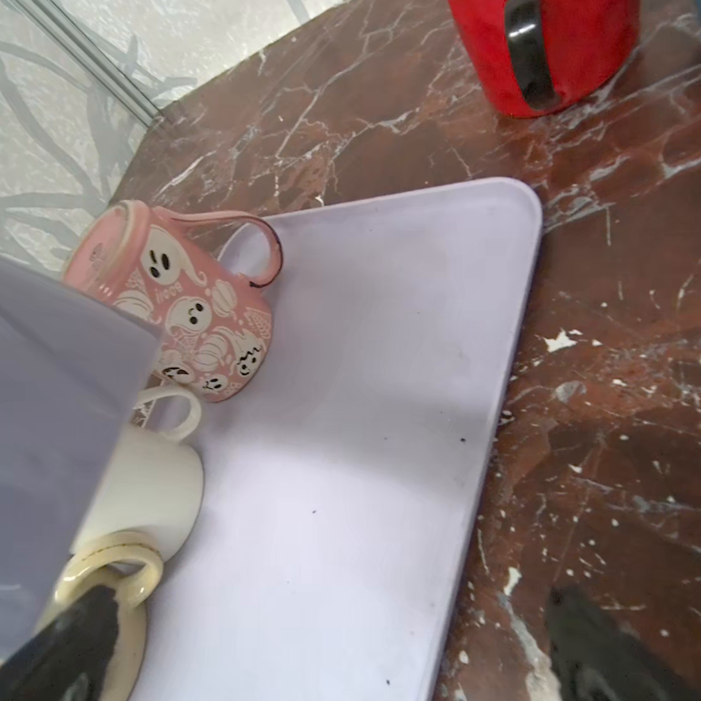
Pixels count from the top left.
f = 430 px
Moving the pink ghost-print mug which way, left or right, would make it less off-centre in the picture? Format: JSON
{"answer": "right"}
Suppose the pink ghost-print mug and a cup placed at the exact middle of the image trade positions. Which way does the pink ghost-print mug travel, right or left? Format: JSON
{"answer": "right"}
